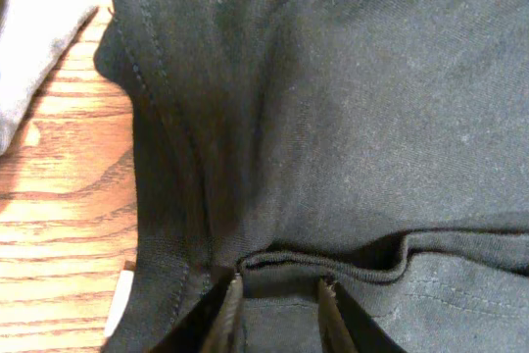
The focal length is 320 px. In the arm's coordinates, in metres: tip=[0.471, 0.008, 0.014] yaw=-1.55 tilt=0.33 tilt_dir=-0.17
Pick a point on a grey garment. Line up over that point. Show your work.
Grey garment: at (21, 30)
Going straight down, the gripper lands at: (276, 270)
Gap right in the picture ≈ -0.070 m
Gap up in the picture ≈ 0.073 m
Picture right, in the arm's axes = (cos(yaw), sin(yaw)) = (cos(-1.55), sin(-1.55)) = (0.021, -1.000)
Picture up, in the arm's axes = (-sin(yaw), cos(yaw)) = (1.000, 0.021)
Move = gap right · picture right + gap up · picture up = -0.070 · (0.021, -1.000) + 0.073 · (1.000, 0.021) = (0.072, 0.072) m
Target = tip + move = (0.471, 0.008) + (0.072, 0.072) = (0.543, 0.080) m
Distance to move = √(0.072² + 0.072²) = 0.102 m
Lined up already (within 0.02 m)? 0.102 ≥ 0.02, so no
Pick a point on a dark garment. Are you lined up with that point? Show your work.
Dark garment: at (364, 130)
Going straight down, the gripper lands at: (276, 270)
Gap right in the picture ≈ 0.028 m
Gap up in the picture ≈ 0.046 m
Picture right, in the arm's axes = (cos(yaw), sin(yaw)) = (cos(-1.55), sin(-1.55)) = (0.021, -1.000)
Picture up, in the arm's axes = (-sin(yaw), cos(yaw)) = (1.000, 0.021)
Move = gap right · picture right + gap up · picture up = 0.028 · (0.021, -1.000) + 0.046 · (1.000, 0.021) = (0.047, -0.027) m
Target = tip + move = (0.471, 0.008) + (0.047, -0.027) = (0.518, -0.019) m
Distance to move = √(0.047² + (-0.027)²) = 0.054 m
Lined up (within 0.02 m)? 0.054 ≥ 0.02, so no
